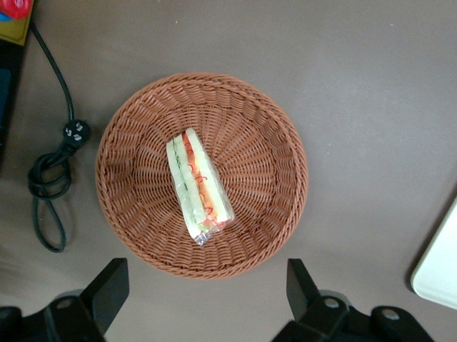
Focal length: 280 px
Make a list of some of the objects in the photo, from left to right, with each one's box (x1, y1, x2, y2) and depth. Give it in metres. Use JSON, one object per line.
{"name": "black power cord", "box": [28, 21, 91, 253], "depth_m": 0.396}
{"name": "brown wicker basket", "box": [96, 73, 308, 279], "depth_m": 0.409}
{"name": "wrapped sandwich", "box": [166, 128, 235, 246], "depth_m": 0.320}
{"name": "white plastic object", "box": [411, 198, 457, 309], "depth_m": 0.465}

